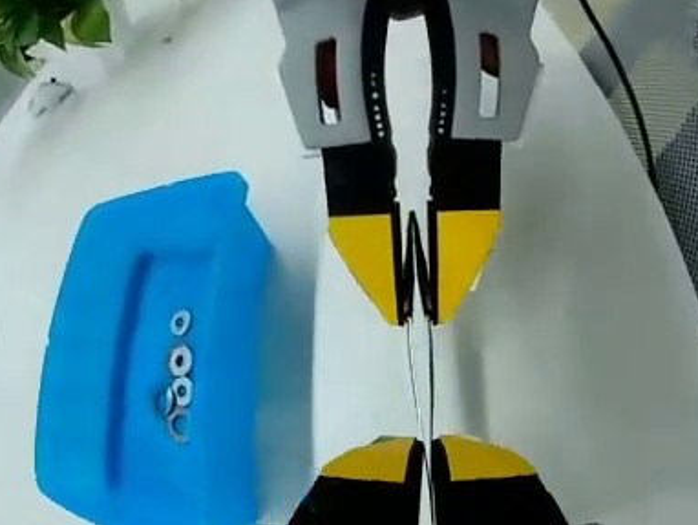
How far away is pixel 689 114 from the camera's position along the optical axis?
191 mm

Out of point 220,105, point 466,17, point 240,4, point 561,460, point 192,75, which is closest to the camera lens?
point 466,17

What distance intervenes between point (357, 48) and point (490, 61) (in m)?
0.04

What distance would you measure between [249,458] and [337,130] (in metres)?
0.14

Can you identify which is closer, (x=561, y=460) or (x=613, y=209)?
(x=561, y=460)

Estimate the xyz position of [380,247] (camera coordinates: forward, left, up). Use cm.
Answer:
(12.5, -1.0, 0.5)

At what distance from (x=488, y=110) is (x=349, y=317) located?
0.385ft

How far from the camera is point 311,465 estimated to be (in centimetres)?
15.8

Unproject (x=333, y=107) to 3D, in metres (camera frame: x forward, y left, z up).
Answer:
(0.115, 0.006, 0.048)

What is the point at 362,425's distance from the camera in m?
0.16

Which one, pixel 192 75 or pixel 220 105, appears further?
pixel 192 75

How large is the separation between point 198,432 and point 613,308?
0.19m

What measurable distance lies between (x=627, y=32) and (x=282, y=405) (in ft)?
1.17

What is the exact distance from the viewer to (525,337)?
16.3cm

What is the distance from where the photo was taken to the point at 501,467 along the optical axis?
8.0cm

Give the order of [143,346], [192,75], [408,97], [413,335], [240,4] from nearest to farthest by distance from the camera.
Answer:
[413,335], [143,346], [408,97], [192,75], [240,4]

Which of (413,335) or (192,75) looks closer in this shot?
(413,335)

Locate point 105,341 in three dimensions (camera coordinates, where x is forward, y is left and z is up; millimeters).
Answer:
(201, 153, -46)

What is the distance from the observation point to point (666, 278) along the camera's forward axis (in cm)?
15.5

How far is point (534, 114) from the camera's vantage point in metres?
0.23

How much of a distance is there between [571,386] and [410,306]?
0.09 m

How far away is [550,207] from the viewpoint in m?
0.19

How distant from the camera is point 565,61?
254 mm
